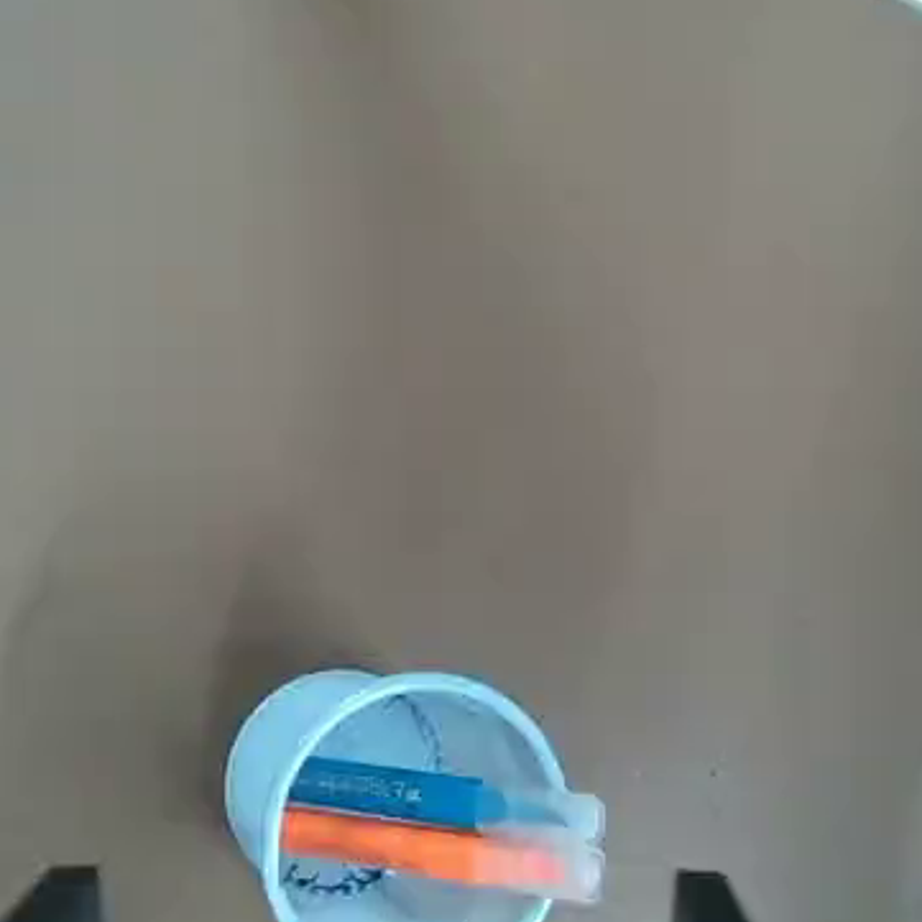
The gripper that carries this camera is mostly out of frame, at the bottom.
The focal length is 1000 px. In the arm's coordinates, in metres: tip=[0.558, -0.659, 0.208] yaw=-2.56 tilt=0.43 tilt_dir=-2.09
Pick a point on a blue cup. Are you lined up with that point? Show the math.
Blue cup: pixel (266, 780)
Spot straight below the gripper: (260, 784)
Gap right in the image ≈ 0.005 m
Gap up in the image ≈ -0.002 m
Image right, in the arm's axes = (cos(yaw), sin(yaw)) = (cos(-2.56), sin(-2.56)) = (-0.836, -0.549)
Image up, in the arm's axes = (-sin(yaw), cos(yaw)) = (0.549, -0.836)
Move = gap right × image right + gap up × image up = 0.005 × (-0.836, -0.549) + (-0.002) × (0.549, -0.836) = (-0.005, -0.001) m
Goal = tip + move = (0.558, -0.659) + (-0.005, -0.001) = (0.553, -0.660) m
Distance to move = √((-0.005)² + (-0.001)²) = 0.005 m
Lined up (within 0.02 m)? 0.005 < 0.02, so yes
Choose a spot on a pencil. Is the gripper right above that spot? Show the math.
Pencil: pixel (420, 851)
Spot straight below the gripper: (260, 784)
Gap right in the image ≈ 0.044 m
Gap up in the image ≈ -0.021 m
Image right, in the arm's axes = (cos(yaw), sin(yaw)) = (cos(-2.56), sin(-2.56)) = (-0.836, -0.549)
Image up, in the arm's axes = (-sin(yaw), cos(yaw)) = (0.549, -0.836)
Move = gap right × image right + gap up × image up = 0.044 × (-0.836, -0.549) + (-0.021) × (0.549, -0.836) = (-0.048, -0.007) m
Goal = tip + move = (0.558, -0.659) + (-0.048, -0.007) = (0.510, -0.666) m
Distance to move = √((-0.048)² + (-0.007)²) = 0.049 m
Lined up (within 0.02 m)? 0.049 ≥ 0.02, so no
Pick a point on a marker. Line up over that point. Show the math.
Marker: pixel (392, 790)
Spot straight below the gripper: (260, 784)
Gap right in the image ≈ 0.042 m
Gap up in the image ≈ -0.007 m
Image right, in the arm's axes = (cos(yaw), sin(yaw)) = (cos(-2.56), sin(-2.56)) = (-0.836, -0.549)
Image up, in the arm's axes = (-sin(yaw), cos(yaw)) = (0.549, -0.836)
Move = gap right × image right + gap up × image up = 0.042 × (-0.836, -0.549) + (-0.007) × (0.549, -0.836) = (-0.039, -0.017) m
Goal = tip + move = (0.558, -0.659) + (-0.039, -0.017) = (0.519, -0.676) m
Distance to move = √((-0.039)² + (-0.017)²) = 0.043 m
Lined up to begin with (within 0.02 m)? 0.043 ≥ 0.02, so no
